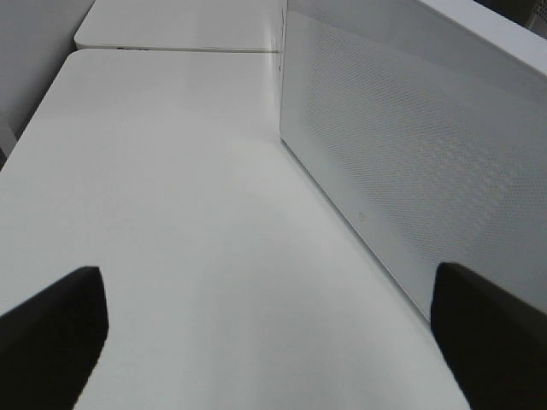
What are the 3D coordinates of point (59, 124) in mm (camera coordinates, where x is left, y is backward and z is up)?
(276, -553, 81)

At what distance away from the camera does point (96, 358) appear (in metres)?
0.11

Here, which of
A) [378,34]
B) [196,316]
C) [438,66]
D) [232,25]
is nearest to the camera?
[438,66]

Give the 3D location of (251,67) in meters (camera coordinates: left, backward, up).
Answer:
(0.031, -0.640, 0.179)

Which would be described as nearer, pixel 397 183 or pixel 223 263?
pixel 397 183

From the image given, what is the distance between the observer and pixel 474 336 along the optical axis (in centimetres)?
10.1

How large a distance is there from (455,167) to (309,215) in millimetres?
191

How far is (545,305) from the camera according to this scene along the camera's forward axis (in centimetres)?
24.7

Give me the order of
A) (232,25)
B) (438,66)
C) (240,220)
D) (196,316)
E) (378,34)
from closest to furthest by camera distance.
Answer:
(438,66)
(378,34)
(196,316)
(240,220)
(232,25)

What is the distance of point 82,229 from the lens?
436 millimetres

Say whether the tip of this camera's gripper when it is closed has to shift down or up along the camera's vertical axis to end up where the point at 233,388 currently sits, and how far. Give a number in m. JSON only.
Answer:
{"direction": "down", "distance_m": 0.125}

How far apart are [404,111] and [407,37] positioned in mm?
51

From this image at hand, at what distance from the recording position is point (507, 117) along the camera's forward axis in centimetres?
22.9

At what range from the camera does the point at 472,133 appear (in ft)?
0.84

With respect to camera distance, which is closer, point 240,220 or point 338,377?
point 338,377

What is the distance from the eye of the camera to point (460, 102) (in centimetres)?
25.5

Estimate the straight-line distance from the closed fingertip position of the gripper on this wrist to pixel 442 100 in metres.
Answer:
0.20

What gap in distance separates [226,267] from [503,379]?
0.33 metres

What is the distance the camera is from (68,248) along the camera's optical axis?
16.53 inches

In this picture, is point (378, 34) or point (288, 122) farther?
point (288, 122)

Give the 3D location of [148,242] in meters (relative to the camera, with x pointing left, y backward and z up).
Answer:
(0.124, -0.425, -0.056)

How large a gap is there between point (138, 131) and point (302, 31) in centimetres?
25.7

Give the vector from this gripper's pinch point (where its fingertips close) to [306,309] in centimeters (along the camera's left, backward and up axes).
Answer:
(-3.1, -25.3, -7.8)

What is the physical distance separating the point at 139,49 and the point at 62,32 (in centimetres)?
12.6

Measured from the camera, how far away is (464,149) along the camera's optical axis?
0.26 m

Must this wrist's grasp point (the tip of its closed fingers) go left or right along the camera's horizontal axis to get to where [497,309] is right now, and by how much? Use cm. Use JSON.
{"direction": "right", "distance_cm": 4.9}

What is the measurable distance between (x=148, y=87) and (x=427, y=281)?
1.502ft
